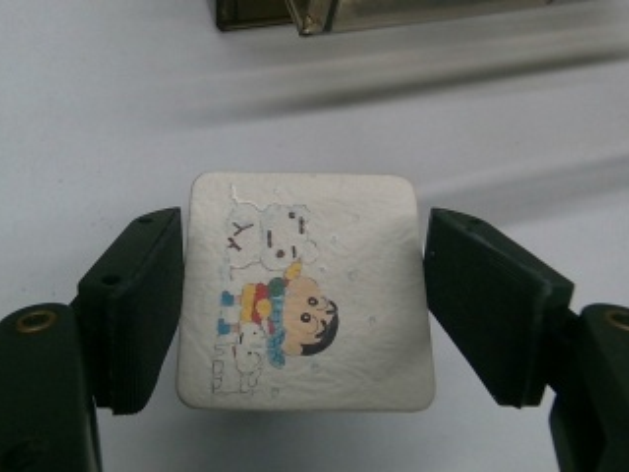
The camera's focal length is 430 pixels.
Operator: I'm curious how wide the card at (x=303, y=329) is. I need it in mm.
Robot: The real-world width of the card at (x=303, y=329) is close to 54 millimetres.
Operator: How far back from the lens is the card at (x=303, y=329)? I need it in mm.
Robot: The card at (x=303, y=329) sits 92 millimetres from the camera.
